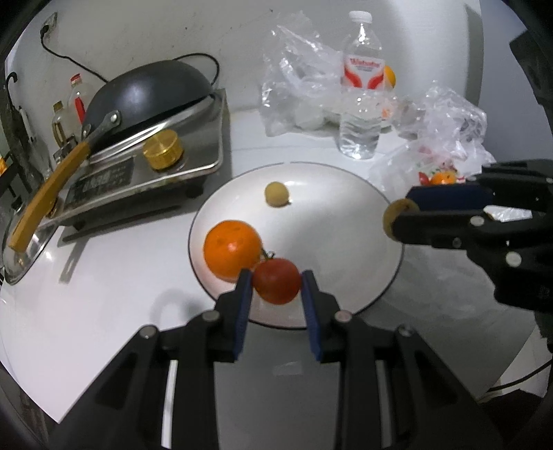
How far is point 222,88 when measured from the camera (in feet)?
1.58

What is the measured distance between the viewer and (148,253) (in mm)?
195

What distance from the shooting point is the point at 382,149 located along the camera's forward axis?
0.32m

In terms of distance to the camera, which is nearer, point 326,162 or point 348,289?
point 348,289

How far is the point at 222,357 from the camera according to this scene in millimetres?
65

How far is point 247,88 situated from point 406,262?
0.56m

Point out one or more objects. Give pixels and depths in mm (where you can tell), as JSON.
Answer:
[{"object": "clear plastic water bottle", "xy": [361, 100]}, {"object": "small orange fruit", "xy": [390, 75]}, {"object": "tomato", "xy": [277, 280], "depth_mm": 110}, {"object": "plate", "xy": [387, 242]}]

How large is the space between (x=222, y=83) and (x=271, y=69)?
9.96 inches

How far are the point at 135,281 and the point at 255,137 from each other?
310mm

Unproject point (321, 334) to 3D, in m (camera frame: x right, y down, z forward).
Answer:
(0.018, 0.042, 0.072)

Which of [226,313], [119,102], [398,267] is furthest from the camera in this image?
[119,102]

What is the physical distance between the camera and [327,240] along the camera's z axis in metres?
0.18

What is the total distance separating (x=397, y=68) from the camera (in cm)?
46.3

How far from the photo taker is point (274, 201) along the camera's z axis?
20.7 cm

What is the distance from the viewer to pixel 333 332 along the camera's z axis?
7.3 cm

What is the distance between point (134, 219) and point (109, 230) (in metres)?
0.05

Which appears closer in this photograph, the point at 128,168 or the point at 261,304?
the point at 261,304

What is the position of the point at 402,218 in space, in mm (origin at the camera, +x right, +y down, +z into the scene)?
(65, -3, 94)
